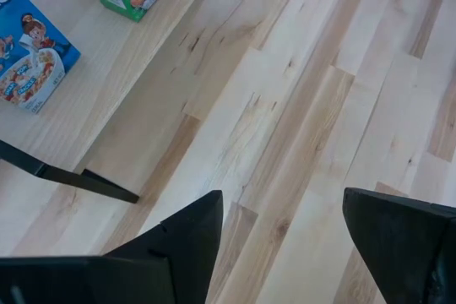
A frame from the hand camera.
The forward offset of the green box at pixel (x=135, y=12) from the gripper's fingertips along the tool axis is 194 mm.
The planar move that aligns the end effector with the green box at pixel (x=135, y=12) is 128 mm to the left and 95 mm up.
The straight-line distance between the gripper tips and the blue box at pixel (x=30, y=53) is 234 mm.
